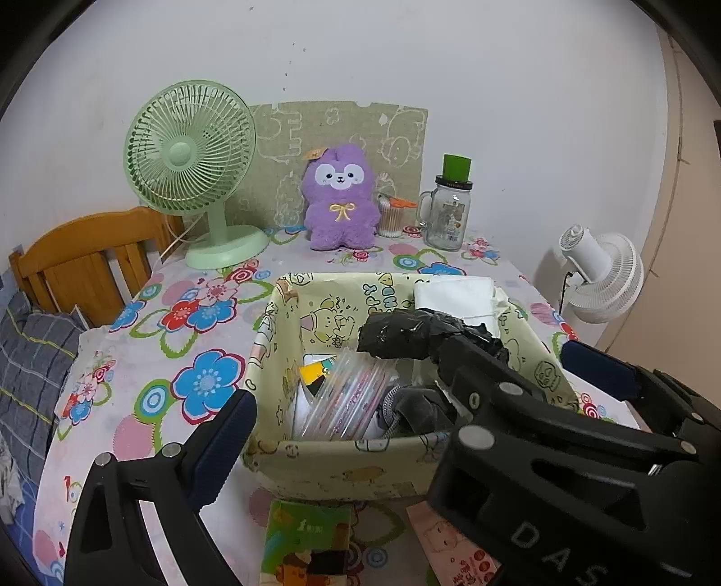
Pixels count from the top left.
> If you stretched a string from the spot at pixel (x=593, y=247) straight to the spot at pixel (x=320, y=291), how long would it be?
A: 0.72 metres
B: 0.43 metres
A
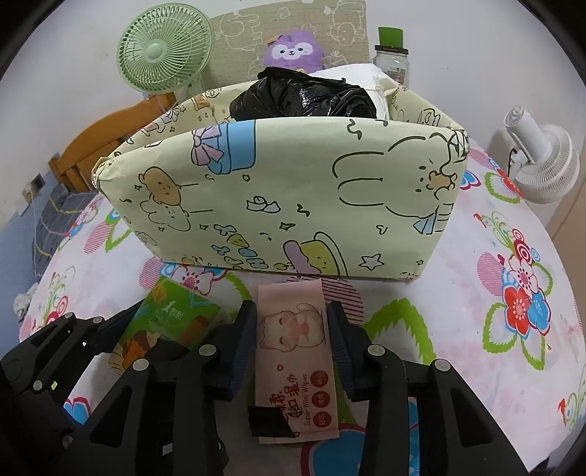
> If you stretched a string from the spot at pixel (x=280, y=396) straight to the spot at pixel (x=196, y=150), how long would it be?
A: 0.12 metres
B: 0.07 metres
A
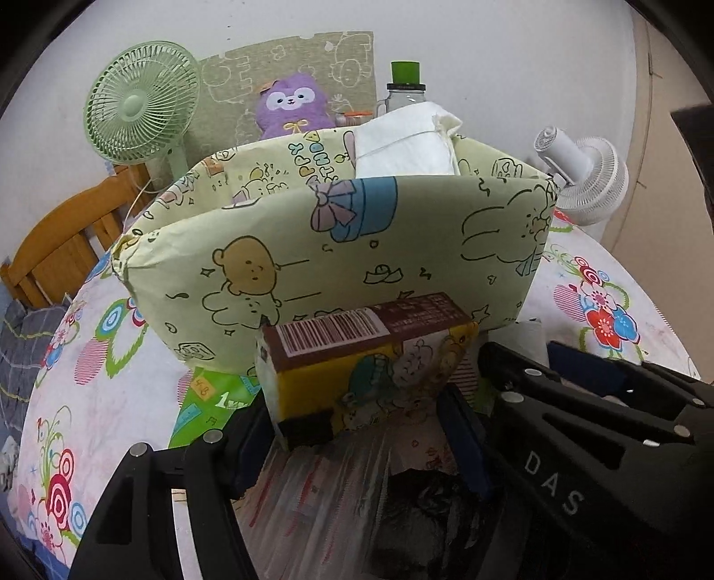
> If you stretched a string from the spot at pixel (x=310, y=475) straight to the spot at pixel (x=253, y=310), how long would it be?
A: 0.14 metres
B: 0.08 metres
B
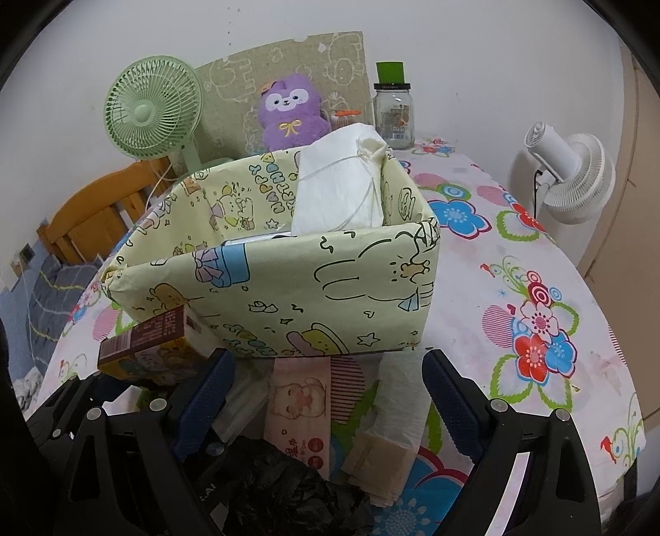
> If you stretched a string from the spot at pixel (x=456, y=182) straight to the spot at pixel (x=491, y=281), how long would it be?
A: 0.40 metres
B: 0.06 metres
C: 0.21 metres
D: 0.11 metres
C
